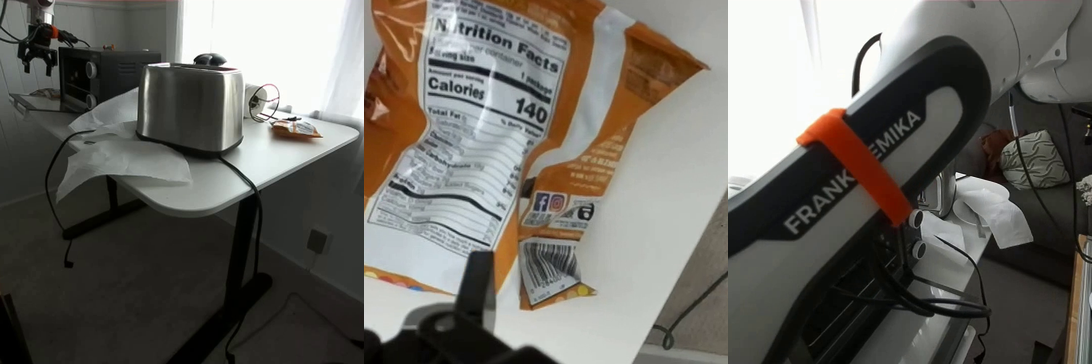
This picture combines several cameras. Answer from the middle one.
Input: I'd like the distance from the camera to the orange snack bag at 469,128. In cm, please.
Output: 19.0 cm
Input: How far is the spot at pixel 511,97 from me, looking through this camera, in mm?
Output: 186 mm
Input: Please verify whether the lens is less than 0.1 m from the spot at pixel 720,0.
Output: no
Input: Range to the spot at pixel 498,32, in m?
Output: 0.187 m
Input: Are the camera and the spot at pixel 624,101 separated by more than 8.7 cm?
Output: yes
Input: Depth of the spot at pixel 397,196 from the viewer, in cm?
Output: 20.1 cm
